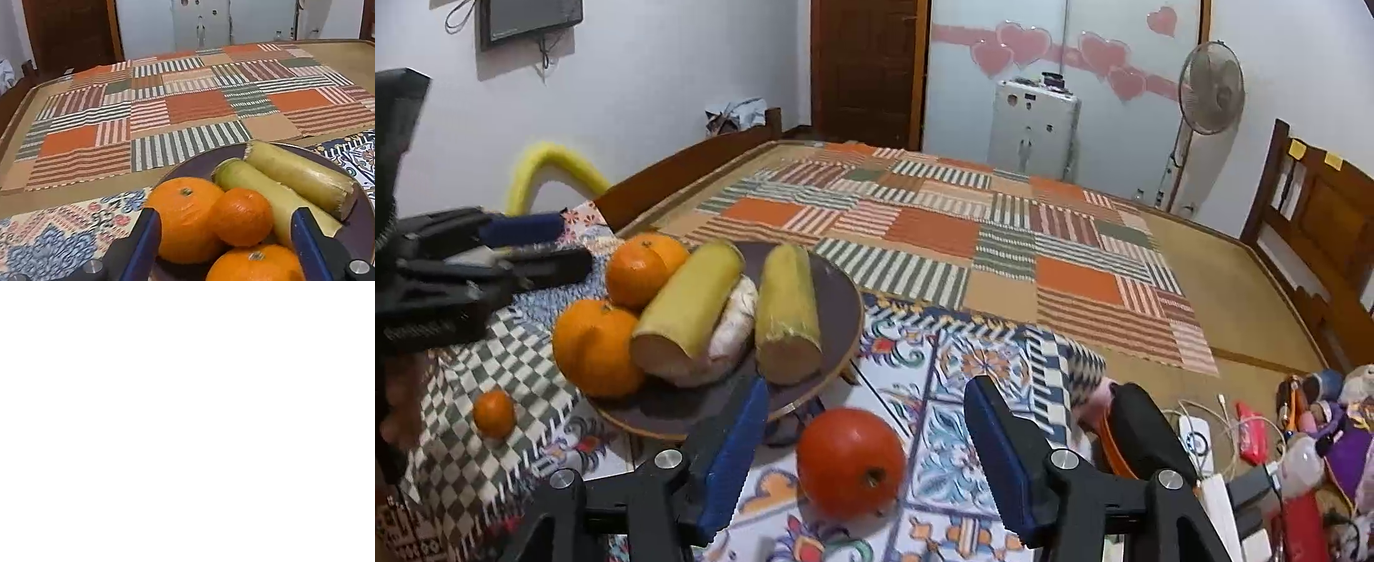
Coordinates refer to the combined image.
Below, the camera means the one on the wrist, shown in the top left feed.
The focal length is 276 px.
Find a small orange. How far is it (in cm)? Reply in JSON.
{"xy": [242, 217], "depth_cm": 15.1}
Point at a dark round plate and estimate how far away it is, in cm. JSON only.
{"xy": [367, 217], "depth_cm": 20.3}
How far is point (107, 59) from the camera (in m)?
2.350
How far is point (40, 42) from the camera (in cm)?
202.7
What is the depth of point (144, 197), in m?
0.269
